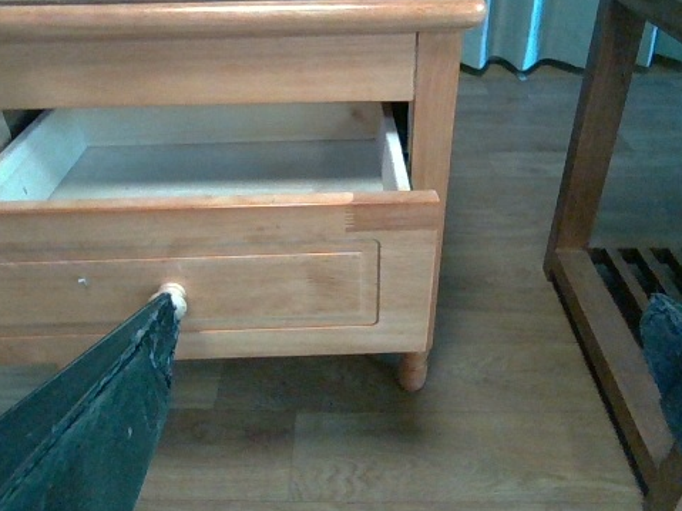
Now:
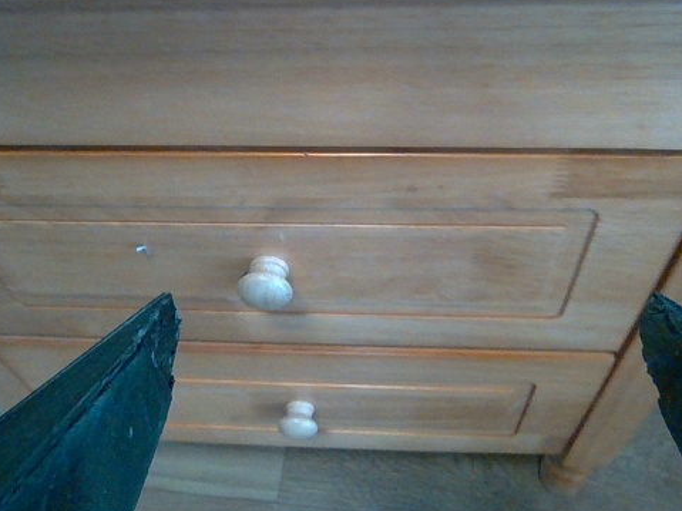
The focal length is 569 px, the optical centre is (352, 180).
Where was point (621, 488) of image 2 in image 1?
[454, 385]
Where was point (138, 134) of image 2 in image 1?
[150, 98]
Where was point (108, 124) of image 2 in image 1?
[137, 93]
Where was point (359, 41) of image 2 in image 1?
[247, 52]
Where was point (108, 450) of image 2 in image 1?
on the gripper
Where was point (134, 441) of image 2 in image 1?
on the gripper
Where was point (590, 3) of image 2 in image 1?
[332, 35]
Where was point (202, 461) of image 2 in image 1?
hidden
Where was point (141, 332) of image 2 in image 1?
on the gripper
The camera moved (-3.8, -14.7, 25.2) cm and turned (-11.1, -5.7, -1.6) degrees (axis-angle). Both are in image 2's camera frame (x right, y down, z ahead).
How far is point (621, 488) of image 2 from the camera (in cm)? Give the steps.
Same point in image 1: (454, 385)
Lens distortion: small
Without the rotation = (454, 385) rotated by (11.1, 5.7, 1.6) degrees = (503, 274)
Shift in y = 274 - 488 = -214 px
Pixels from centre = 274 - 180 = 94 px
Depth = (focal length * move down - pixels from centre * move ahead) / shift = (569 * (-14.7) - 94 * 25.2) / (-214) = (-8364.3 - 2368.8) / (-214) = -10733.1 / (-214) = 50.2 cm
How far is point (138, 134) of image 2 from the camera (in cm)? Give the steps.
Same point in image 1: (150, 98)
Lens distortion: small
Without the rotation = (150, 98) rotated by (11.1, 5.7, 1.6) degrees = (208, -20)
Shift in y = -20 - 134 = -154 px
Pixels from centre = -20 - 180 = -200 px
Depth = (focal length * move down - pixels from centre * move ahead) / shift = (569 * (-14.7) - (-200) * 25.2) / (-154) = (-8364.3 - (-5040)) / (-154) = -3324.3 / (-154) = 21.6 cm
